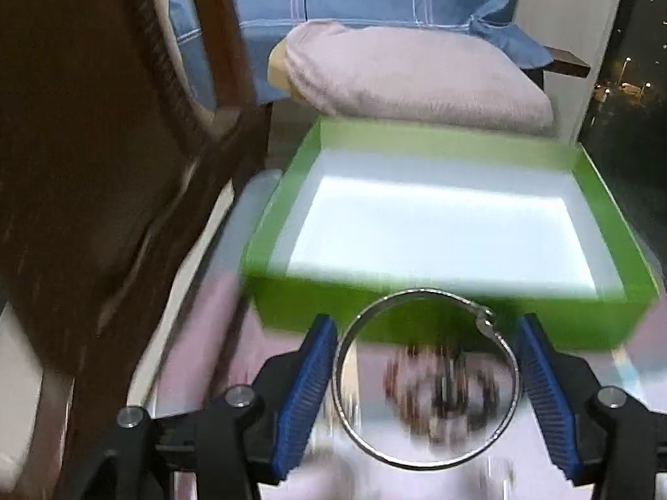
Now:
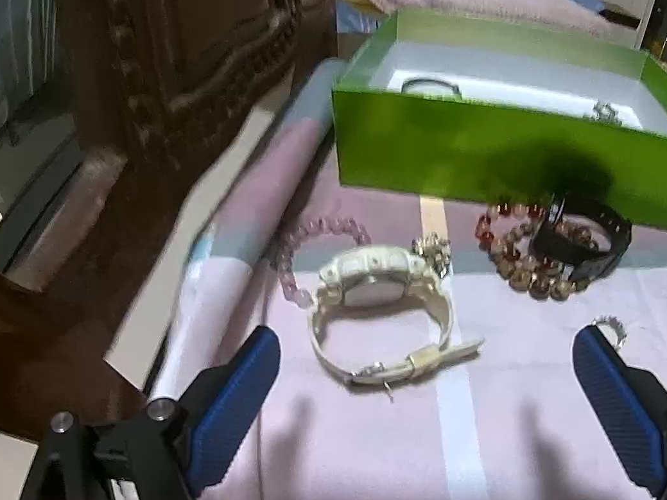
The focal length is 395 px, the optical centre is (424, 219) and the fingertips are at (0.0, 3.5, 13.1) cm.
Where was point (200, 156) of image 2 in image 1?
[134, 338]
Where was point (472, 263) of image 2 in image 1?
[379, 411]
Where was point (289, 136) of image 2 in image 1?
[213, 296]
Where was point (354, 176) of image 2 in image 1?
[275, 322]
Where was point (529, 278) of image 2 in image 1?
[430, 425]
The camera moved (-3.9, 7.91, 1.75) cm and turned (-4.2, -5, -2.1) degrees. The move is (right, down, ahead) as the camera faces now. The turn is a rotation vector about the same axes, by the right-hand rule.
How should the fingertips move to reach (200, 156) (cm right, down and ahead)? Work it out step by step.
Match in image 1: (134, 338)
Lens distortion: too large to triangulate
Estimated depth: about 15.7 cm
Right of the camera: about -10.2 cm
Down from the camera: about -2.9 cm
From the fingertips = (right, down, depth) - fingertips = (-10.2, -2.9, 15.7) - (0.0, 3.5, 13.1) = (-10.2, -6.4, 2.6) cm
If I closed now, would that point be between the fingertips? no
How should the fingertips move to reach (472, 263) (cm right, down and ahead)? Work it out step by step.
Match in image 1: (379, 411)
Lens distortion: too large to triangulate
Estimated depth: about 21.9 cm
Right of the camera = (x - centre x) * depth / focal length = (472 - 424) * 21.9 / 395 = 2.7 cm
Down from the camera = (y - centre y) * depth / focal length = (263 - 219) * 21.9 / 395 = 2.4 cm
From the fingertips = (right, down, depth) - fingertips = (2.7, 2.4, 21.9) - (0.0, 3.5, 13.1) = (2.7, -1.1, 8.8) cm
If I closed now, would that point be between the fingertips? no
